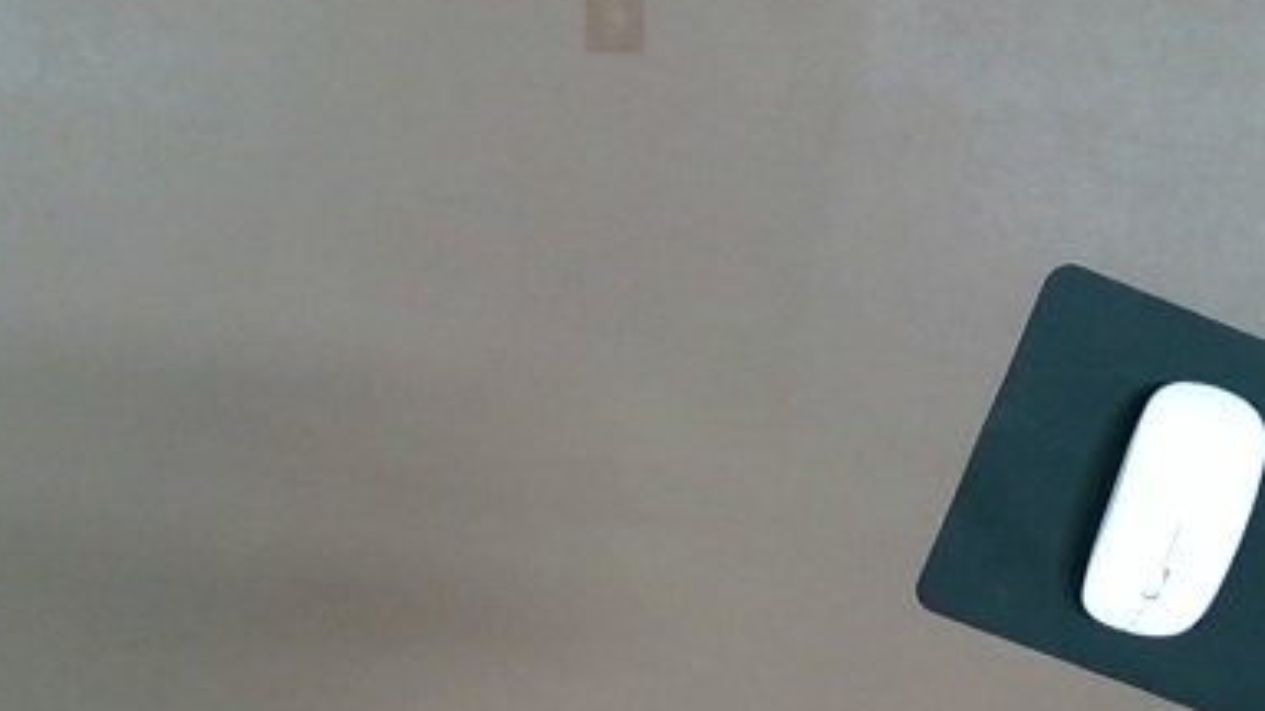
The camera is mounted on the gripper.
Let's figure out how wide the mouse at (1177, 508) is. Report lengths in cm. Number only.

6.0

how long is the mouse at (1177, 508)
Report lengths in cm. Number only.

11.0

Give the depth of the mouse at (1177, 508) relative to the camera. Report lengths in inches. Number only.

21.1

